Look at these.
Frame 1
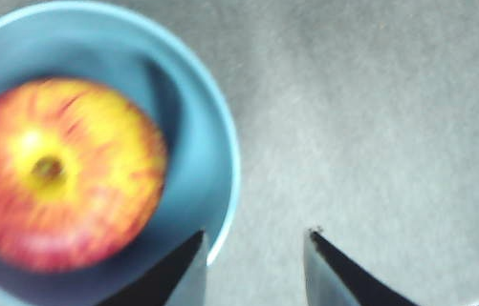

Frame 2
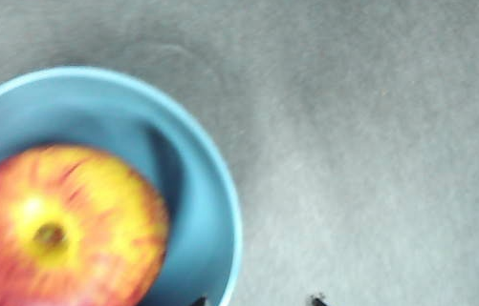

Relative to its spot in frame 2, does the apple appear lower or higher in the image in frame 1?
Higher
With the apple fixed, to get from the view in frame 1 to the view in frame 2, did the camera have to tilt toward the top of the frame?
Yes
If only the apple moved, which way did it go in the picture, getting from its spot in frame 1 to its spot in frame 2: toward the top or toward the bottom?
Toward the bottom
